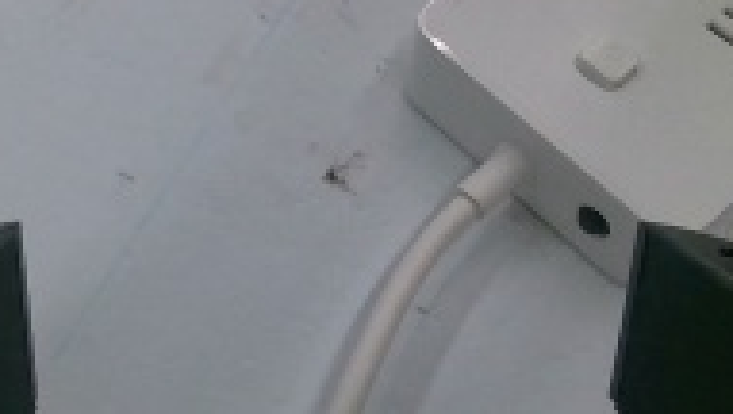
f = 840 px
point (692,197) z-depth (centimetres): 20.0
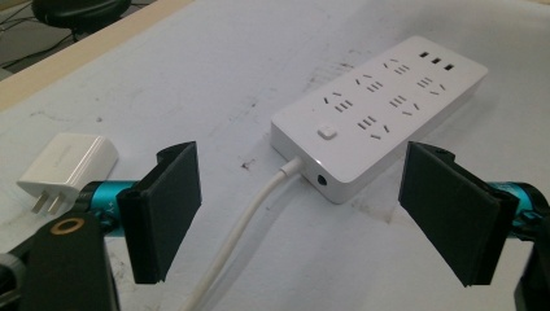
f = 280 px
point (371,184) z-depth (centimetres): 22.7
